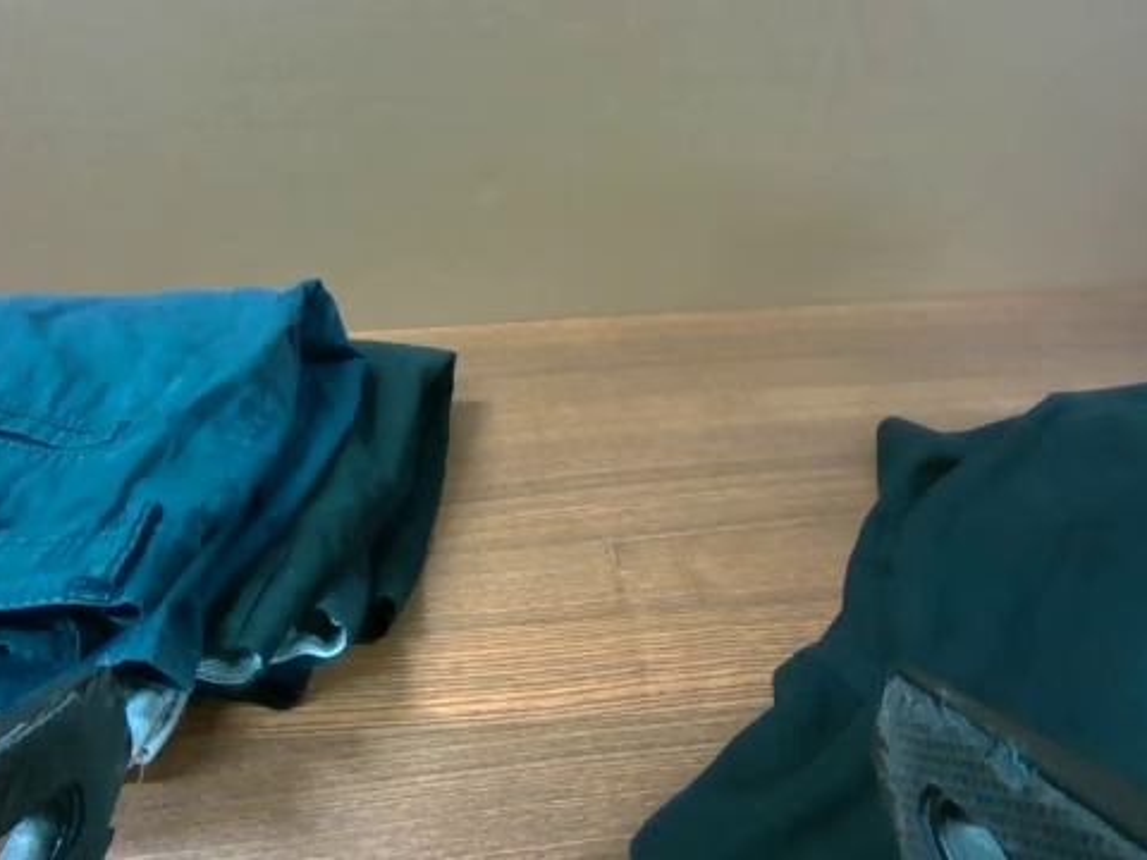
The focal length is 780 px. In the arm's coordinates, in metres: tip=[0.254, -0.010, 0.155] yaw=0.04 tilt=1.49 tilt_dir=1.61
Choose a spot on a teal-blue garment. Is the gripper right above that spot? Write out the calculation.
Teal-blue garment: pixel (32, 462)
Spot straight below the gripper: below the image
Gap right in the image: about -0.179 m
Gap up in the image: about 0.174 m
Image right, in the arm's axes = (cos(yaw), sin(yaw)) = (cos(0.04), sin(0.04)) = (0.999, 0.040)
Image up, in the arm's axes = (-sin(yaw), cos(yaw)) = (-0.040, 0.999)
Move = gap right * image right + gap up * image up = -0.179 * (0.999, 0.040) + 0.174 * (-0.040, 0.999) = (-0.186, 0.167) m
New position = tip + move = (0.254, -0.010) + (-0.186, 0.167) = (0.068, 0.157) m
Length of the move = sqrt((-0.186)^2 + 0.167^2) = 0.250 m
Lined up (within 0.02 m)? 0.250 >= 0.02, so no
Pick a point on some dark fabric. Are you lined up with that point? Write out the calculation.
Dark fabric: pixel (319, 598)
Spot straight below the gripper: below the image
Gap right in the image: about -0.073 m
Gap up in the image: about 0.148 m
Image right, in the arm's axes = (cos(yaw), sin(yaw)) = (cos(0.04), sin(0.04)) = (0.999, 0.040)
Image up, in the arm's axes = (-sin(yaw), cos(yaw)) = (-0.040, 0.999)
Move = gap right * image right + gap up * image up = -0.073 * (0.999, 0.040) + 0.148 * (-0.040, 0.999) = (-0.079, 0.145) m
New position = tip + move = (0.254, -0.010) + (-0.079, 0.145) = (0.175, 0.135) m
Length of the move = sqrt((-0.079)^2 + 0.145^2) = 0.165 m
Lined up (within 0.02 m)? 0.165 >= 0.02, so no
